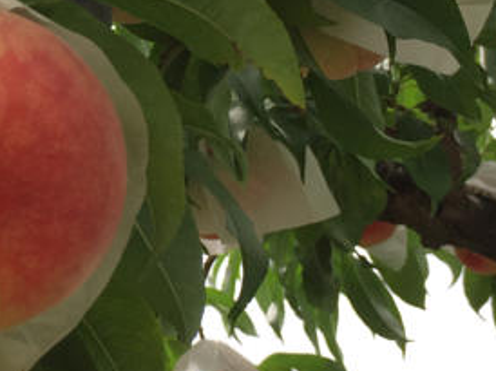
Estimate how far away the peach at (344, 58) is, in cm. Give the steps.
Endpoints: (304, 34), (377, 65)
Actual size ≈ 3.8 cm
Size in pixels = √((377 - 304)² + (65 - 34)²) = 79 px
Focal length ≈ 1310 px
Distance = focal length · actual size / size in pixels = 1310 · 3.8 / 79 = 63.0 cm
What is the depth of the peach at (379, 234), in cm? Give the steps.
Endpoints: (360, 246), (394, 224)
Actual size ≈ 3.3 cm
Size in pixels = √((394 - 360)² + (246 - 224)²) = 40 px
Distance = focal length · actual size / size in pixels = 1310 · 3.3 / 40 = 108.1 cm
